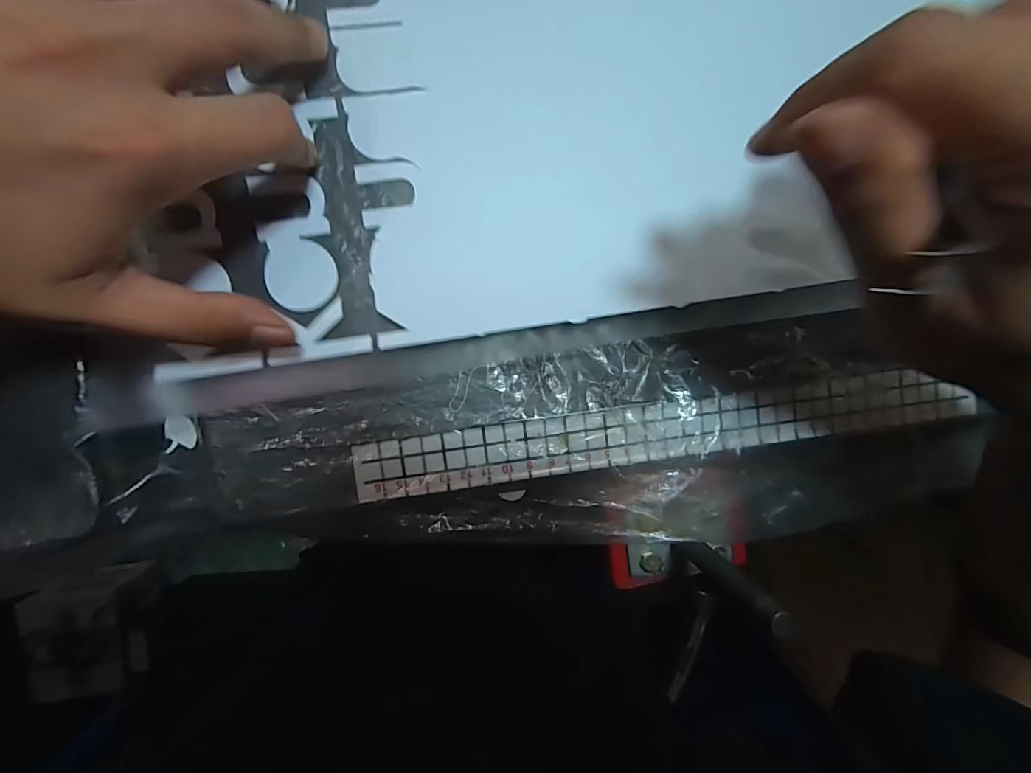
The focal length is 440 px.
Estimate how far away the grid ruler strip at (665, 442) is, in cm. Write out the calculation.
Edge pixels: (355, 473), (959, 387)
True span ≈ 30.5 cm
Span in the image = √((959 - 355)² + (473 - 387)²) = 610 px
Depth = focal length × true span / span in the image = 440 × 30.5 / 610 = 22.0 cm
